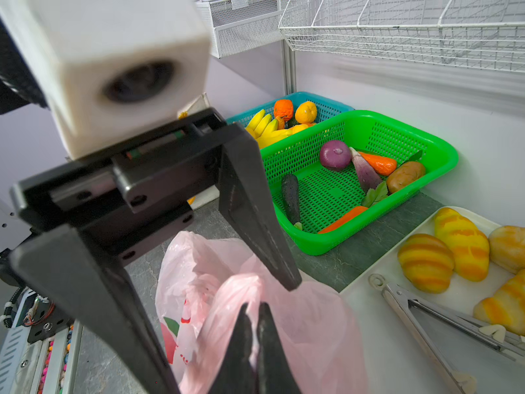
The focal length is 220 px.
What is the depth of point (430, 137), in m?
0.45
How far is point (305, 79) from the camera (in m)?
0.75
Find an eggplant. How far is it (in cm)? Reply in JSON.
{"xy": [289, 179], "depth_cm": 50.5}
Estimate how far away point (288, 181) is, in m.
0.50
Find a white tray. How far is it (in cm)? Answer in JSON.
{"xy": [398, 367], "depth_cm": 27.2}
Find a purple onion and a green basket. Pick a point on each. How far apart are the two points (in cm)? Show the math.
Purple onion: at (335, 155), depth ≈ 52.4 cm
Green basket: at (331, 192), depth ≈ 51.2 cm
Offset in the image plane ≈ 8.3 cm
Depth offset = 52.4 - 51.2 = 1.2 cm
Total distance = √(offset in the image plane² + depth offset²) = √(8.3² + 1.2²) = 8.4 cm
